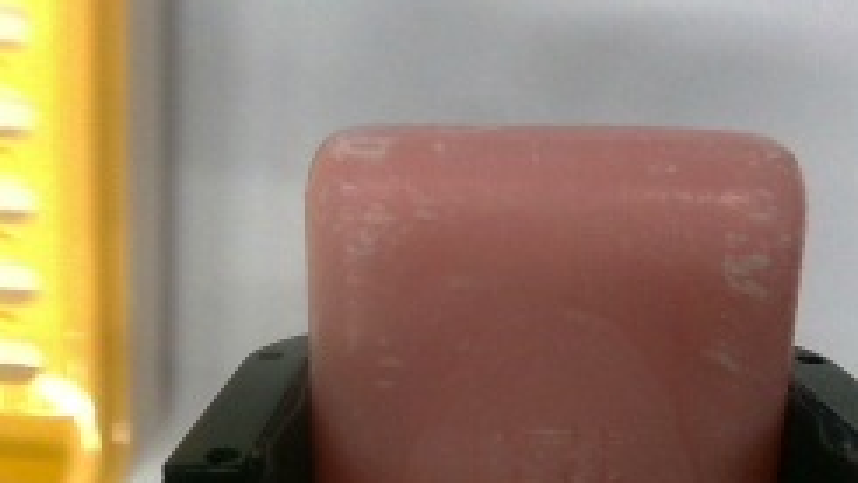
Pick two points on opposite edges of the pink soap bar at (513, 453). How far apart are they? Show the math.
True size: about 4.5 cm
Opposite edges: (316, 453), (775, 453)
Apparent size = 775 - 316 = 459 px
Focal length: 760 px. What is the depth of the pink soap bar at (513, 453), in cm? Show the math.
Distance from the camera = focal length * true size / apparent size = 760 * 4.5 / 459 = 7.5 cm
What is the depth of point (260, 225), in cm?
17.0
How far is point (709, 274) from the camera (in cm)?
6.8
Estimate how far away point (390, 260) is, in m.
0.068
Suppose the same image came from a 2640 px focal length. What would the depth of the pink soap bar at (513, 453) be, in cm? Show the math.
Distance from the camera = focal length * true size / apparent size = 2640 * 4.5 / 459 = 25.9 cm
